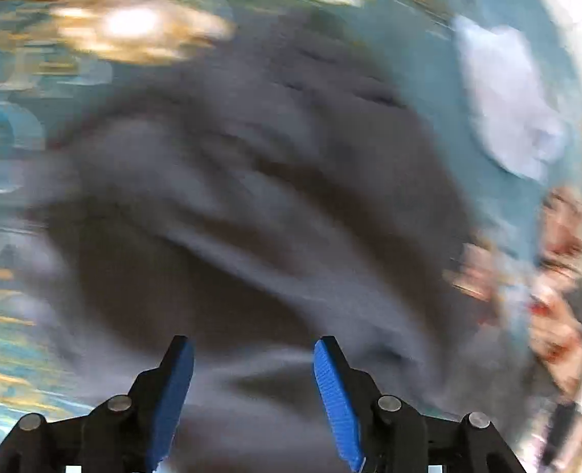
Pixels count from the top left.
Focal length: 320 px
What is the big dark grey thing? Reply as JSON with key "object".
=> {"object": "crumpled cloth, possibly a garment"}
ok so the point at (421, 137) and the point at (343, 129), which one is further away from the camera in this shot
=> the point at (421, 137)
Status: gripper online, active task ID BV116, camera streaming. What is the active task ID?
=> The active task ID is BV116.
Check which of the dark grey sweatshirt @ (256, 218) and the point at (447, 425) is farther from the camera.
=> the dark grey sweatshirt @ (256, 218)
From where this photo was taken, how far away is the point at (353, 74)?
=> about 24.0 cm
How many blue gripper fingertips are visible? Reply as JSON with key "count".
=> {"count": 2}
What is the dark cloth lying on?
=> A colourful patterned surface
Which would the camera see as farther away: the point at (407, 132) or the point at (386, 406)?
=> the point at (407, 132)
